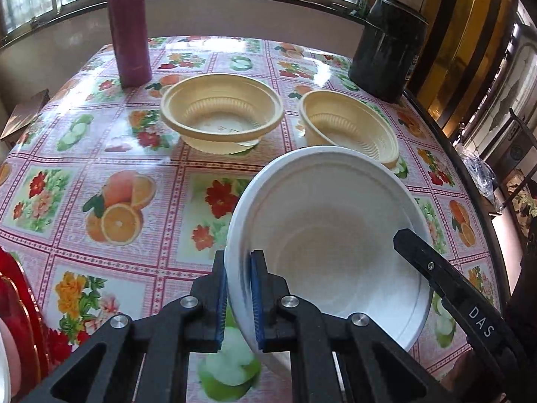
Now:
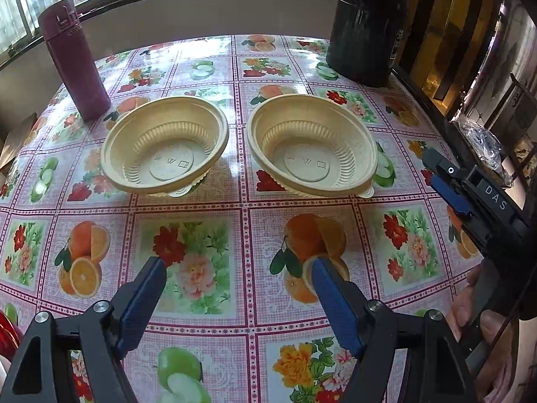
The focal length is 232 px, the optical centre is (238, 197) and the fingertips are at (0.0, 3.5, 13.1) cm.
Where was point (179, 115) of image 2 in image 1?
[231, 92]
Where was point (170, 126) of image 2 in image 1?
[222, 100]
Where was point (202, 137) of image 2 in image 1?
[251, 113]
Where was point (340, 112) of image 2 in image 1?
[368, 113]
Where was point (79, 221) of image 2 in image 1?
[118, 170]
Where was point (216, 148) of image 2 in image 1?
[274, 120]
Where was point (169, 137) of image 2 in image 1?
[218, 110]
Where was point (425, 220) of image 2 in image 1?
[433, 209]
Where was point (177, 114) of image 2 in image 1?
[229, 91]
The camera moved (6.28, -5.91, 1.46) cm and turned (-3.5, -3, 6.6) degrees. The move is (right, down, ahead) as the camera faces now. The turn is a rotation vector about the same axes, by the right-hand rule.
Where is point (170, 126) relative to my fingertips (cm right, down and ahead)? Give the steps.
Same point in image 1: (222, 100)
Lens distortion: small
With the camera's turn undone = (222, 100) rotated by (3.5, 3, -6.6) degrees = (222, 85)
Disparity in x = 222 − 170 = 52 px
Pixels from centre = 222 − 238 = -16 px
Depth = (focal length × move right − pixels from centre × move ahead) ÷ disparity = (232 × 6.28 − (-16) × 1.46) ÷ 52 = (1456.96 − (-23.36)) ÷ 52 = 1480.32 ÷ 52 = 28.5 cm
Right of the camera ≈ -8.8 cm
Down from the camera ≈ -9.3 cm
Offset = (right, down, depth) − fingertips = (-8.8, -9.3, 28.5) − (0.0, 3.5, 13.1) = (-8.8, -12.8, 15.4) cm
Between the fingers? no
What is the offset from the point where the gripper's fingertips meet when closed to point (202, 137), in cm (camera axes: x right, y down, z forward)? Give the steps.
Same point in image 1: (251, 113)
Lens distortion: small
With the camera's turn undone = (251, 113) rotated by (3.5, 3, -6.6) degrees = (253, 95)
Disparity in x = 253 − 202 = 51 px
Pixels from centre = 253 − 238 = 15 px
Depth = (focal length × move right − pixels from centre × move ahead) ÷ disparity = (232 × 6.28 − 15 × 1.46) ÷ 51 = (1456.96 − 21.9) ÷ 51 = 1435.06 ÷ 51 = 28.1 cm
Right of the camera ≈ -4.5 cm
Down from the camera ≈ -7.6 cm
Offset = (right, down, depth) − fingertips = (-4.5, -7.6, 28.1) − (0.0, 3.5, 13.1) = (-4.5, -11.1, 15.0) cm
Between the fingers? no
